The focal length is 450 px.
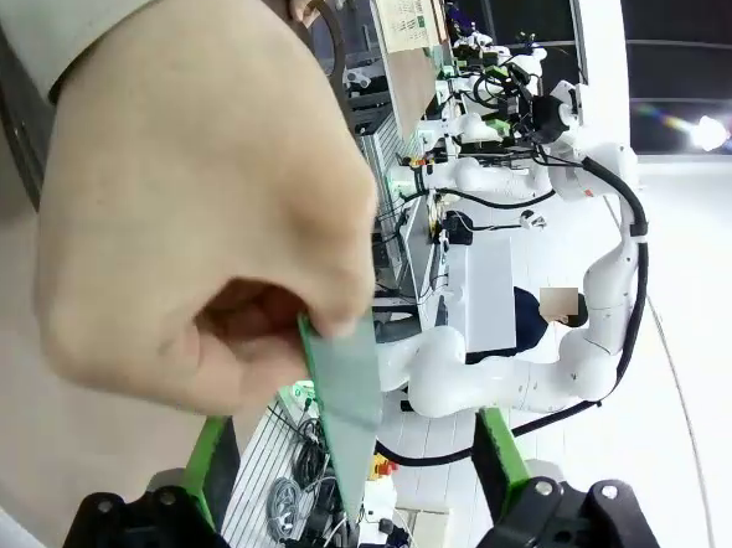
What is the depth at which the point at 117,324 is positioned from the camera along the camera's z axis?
0.274 feet

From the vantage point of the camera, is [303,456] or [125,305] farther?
[303,456]

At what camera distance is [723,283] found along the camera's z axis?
2.91m

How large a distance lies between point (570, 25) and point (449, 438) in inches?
176.66

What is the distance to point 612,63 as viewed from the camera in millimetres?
4166

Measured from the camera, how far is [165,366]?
0.311ft

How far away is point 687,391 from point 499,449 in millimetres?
3155

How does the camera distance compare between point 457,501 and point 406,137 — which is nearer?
point 406,137

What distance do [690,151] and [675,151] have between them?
211 mm

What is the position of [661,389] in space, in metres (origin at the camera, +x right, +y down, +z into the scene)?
(1.955, 0.751, 2.440)

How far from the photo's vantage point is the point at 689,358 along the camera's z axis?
8.332 feet

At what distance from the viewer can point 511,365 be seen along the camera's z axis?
88.8 centimetres

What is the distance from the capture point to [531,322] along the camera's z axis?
2.36 meters

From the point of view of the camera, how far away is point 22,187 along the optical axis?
0.30 meters

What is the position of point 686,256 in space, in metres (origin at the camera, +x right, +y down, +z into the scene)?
(2.859, -0.174, 3.283)

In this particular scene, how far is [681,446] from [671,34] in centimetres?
433.6

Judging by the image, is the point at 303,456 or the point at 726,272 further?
the point at 726,272

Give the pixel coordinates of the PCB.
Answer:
(349, 401)
